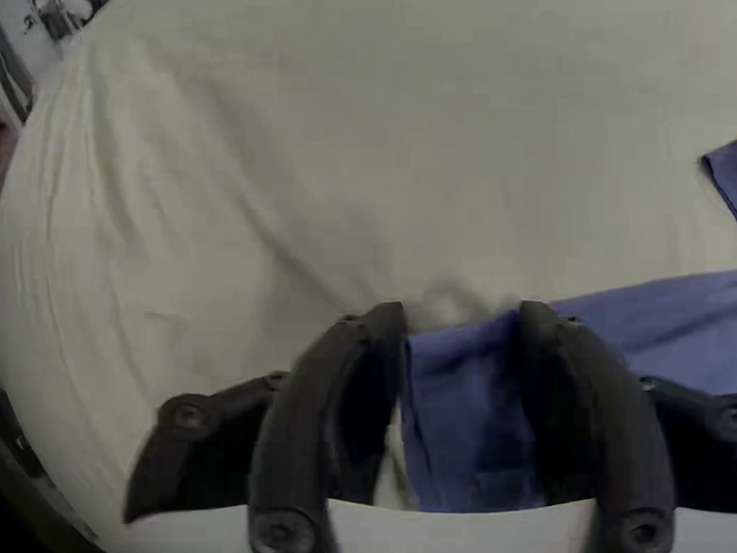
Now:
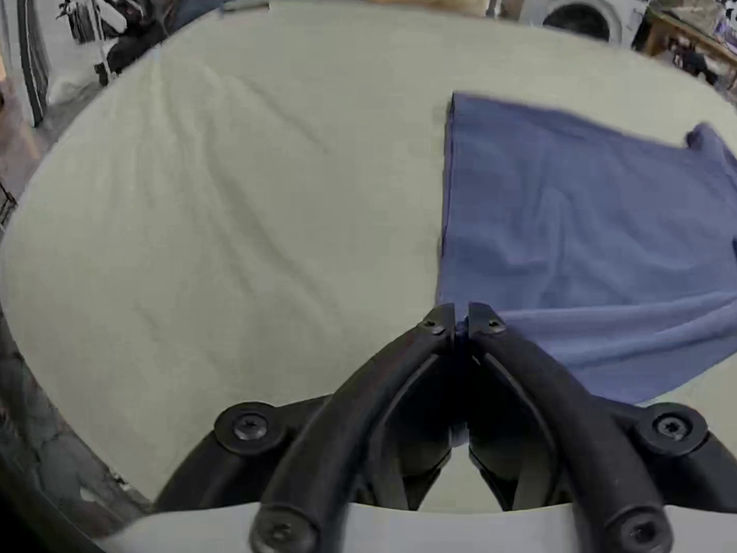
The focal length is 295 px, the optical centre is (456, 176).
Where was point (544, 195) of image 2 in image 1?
hidden
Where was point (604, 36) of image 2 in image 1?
out of view
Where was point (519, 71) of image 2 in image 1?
out of view
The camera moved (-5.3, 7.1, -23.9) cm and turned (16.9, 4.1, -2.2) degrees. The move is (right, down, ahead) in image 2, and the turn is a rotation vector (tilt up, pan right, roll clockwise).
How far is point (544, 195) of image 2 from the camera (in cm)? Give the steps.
Match in image 1: hidden, so can't triangulate
Depth: about 30.0 cm
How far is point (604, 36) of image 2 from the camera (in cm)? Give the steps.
Match in image 1: out of view, so can't triangulate
Depth: about 119.4 cm
